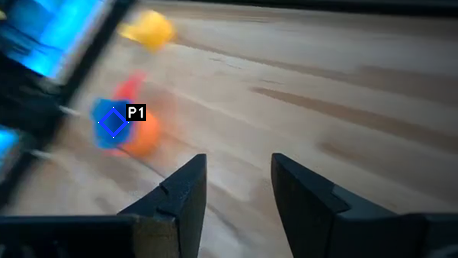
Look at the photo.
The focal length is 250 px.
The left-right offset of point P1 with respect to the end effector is 173 mm to the left.
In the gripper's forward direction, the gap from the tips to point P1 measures 255 mm.
